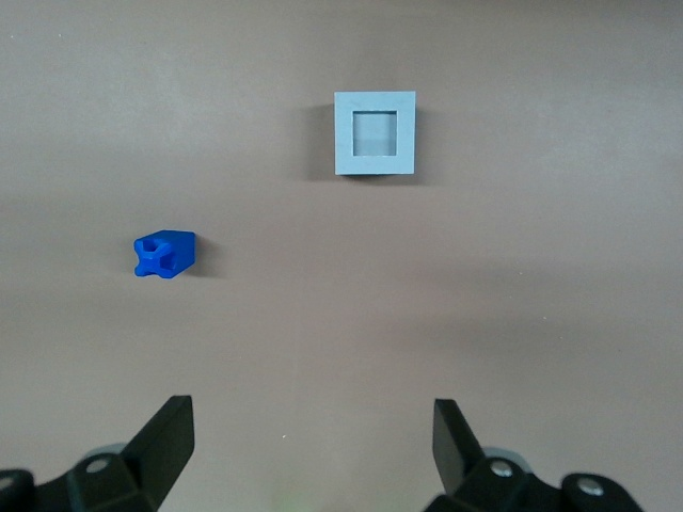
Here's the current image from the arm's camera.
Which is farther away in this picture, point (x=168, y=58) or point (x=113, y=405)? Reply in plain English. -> Farther: point (x=113, y=405)
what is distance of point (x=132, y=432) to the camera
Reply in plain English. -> Somewhere near 0.623 meters.
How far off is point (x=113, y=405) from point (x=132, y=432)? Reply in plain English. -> That's roughly 0.051 meters.
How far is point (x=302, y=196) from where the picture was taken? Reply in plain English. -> Looks like 0.555 meters.
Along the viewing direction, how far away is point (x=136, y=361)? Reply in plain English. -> Roughly 0.600 meters.
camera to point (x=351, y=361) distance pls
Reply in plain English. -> 0.604 meters or so.
